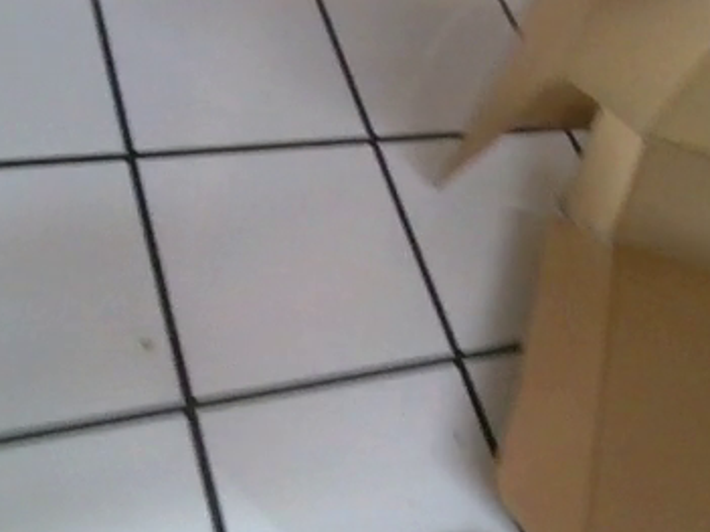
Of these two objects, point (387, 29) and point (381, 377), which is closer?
point (381, 377)

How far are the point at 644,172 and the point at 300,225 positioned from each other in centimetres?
13.9

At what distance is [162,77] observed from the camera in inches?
12.51

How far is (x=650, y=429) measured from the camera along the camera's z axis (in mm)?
296

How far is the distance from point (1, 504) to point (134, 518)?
0.038 metres

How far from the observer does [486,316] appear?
307 mm

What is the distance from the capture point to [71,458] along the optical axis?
0.232 m

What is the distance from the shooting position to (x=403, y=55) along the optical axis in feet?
1.205

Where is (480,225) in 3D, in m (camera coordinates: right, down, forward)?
(0.051, -0.016, 0.330)

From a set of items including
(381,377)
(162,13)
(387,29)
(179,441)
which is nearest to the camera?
(179,441)

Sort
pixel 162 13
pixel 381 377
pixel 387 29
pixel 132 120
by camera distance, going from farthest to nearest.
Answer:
1. pixel 387 29
2. pixel 162 13
3. pixel 132 120
4. pixel 381 377

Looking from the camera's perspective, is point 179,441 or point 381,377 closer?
point 179,441

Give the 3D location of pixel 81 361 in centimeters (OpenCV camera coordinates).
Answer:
(-8.6, 3.0, 24.8)

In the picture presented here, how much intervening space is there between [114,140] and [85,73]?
0.109ft

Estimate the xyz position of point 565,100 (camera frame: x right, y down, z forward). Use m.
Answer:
(0.092, -0.073, 0.360)

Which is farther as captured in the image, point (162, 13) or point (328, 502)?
point (162, 13)

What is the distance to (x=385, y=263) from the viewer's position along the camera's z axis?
0.999 feet

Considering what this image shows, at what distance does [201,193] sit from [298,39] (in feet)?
0.317

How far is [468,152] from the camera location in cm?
34.3

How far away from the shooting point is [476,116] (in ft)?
1.153

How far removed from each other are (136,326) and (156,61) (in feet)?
0.390

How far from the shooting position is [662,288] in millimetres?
330

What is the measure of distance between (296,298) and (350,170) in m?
0.066
